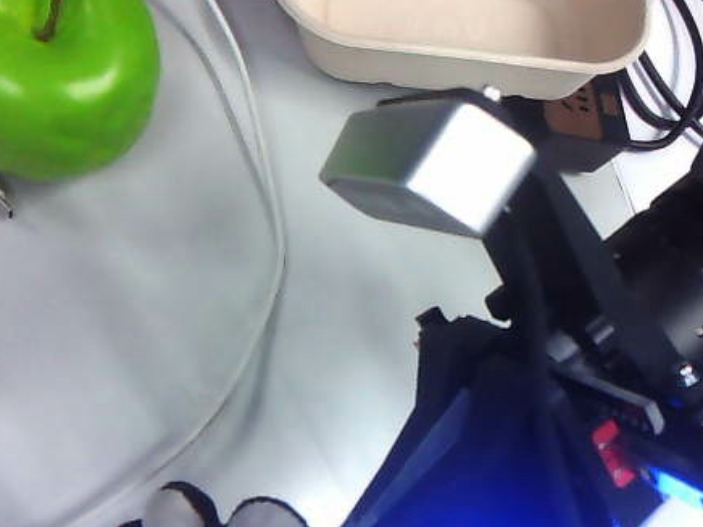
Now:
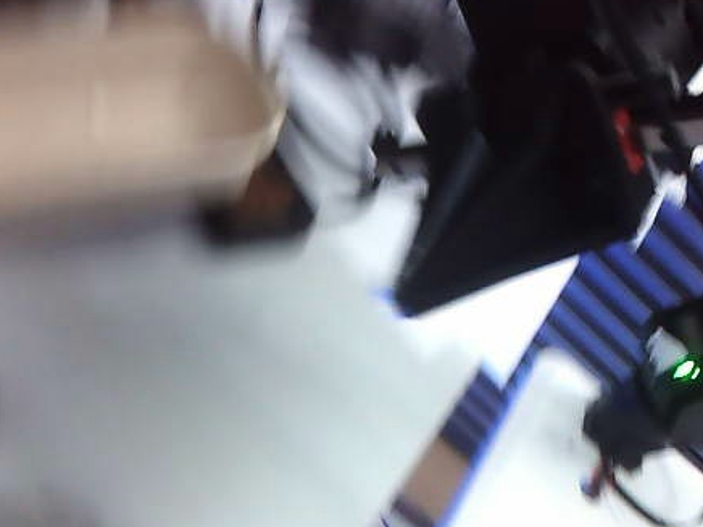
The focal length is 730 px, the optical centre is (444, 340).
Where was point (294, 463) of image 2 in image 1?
hidden
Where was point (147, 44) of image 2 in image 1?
out of view
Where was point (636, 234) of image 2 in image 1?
moved
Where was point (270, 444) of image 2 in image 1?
hidden
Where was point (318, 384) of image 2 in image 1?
hidden
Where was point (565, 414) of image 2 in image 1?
out of view
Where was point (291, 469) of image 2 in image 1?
hidden
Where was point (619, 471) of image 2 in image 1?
out of view
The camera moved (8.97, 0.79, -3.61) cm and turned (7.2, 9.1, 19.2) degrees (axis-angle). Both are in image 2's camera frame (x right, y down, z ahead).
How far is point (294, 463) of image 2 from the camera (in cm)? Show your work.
Match in image 1: hidden, so can't triangulate
Estimated depth ≈ 42.9 cm
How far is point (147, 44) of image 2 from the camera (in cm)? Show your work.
Match in image 1: out of view, so can't triangulate
Estimated depth ≈ 43.7 cm
